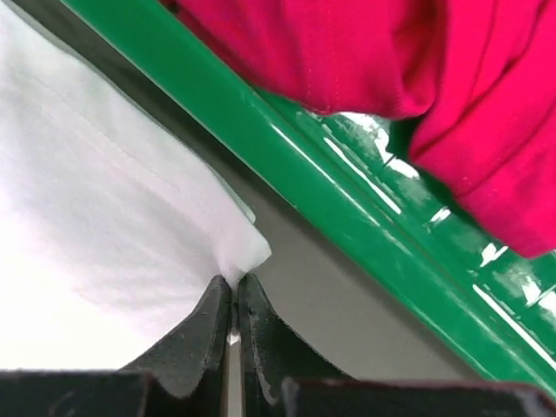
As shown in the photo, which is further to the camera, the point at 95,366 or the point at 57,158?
the point at 95,366

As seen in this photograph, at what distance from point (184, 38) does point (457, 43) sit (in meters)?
0.080

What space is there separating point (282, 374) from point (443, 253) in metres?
0.115

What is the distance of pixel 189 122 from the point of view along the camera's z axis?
0.149 metres

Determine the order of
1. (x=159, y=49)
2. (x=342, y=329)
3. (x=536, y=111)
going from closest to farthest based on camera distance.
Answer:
1. (x=159, y=49)
2. (x=536, y=111)
3. (x=342, y=329)

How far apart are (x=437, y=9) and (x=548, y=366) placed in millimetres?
150

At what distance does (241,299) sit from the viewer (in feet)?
0.394

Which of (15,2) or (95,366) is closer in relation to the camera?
(15,2)

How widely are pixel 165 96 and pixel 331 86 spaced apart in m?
0.054

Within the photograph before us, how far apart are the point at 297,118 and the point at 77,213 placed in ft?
0.260

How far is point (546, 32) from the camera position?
143 millimetres

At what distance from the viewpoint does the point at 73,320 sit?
0.158 metres

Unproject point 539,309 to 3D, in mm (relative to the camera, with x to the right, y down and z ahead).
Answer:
(102, 40, 183)

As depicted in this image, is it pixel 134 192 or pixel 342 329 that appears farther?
pixel 342 329

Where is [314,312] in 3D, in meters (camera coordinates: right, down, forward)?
(0.013, 0.039, 0.173)

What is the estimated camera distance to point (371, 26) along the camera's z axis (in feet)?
0.413

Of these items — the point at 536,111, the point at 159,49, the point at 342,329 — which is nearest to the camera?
the point at 159,49

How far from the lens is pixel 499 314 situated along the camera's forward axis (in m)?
0.182

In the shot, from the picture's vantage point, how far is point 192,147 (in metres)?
0.151

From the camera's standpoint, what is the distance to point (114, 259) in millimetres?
154

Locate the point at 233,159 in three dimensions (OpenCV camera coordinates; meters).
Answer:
(-0.015, -0.016, 0.154)

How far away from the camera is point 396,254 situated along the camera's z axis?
0.102 m

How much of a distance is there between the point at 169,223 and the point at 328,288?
6.4 centimetres
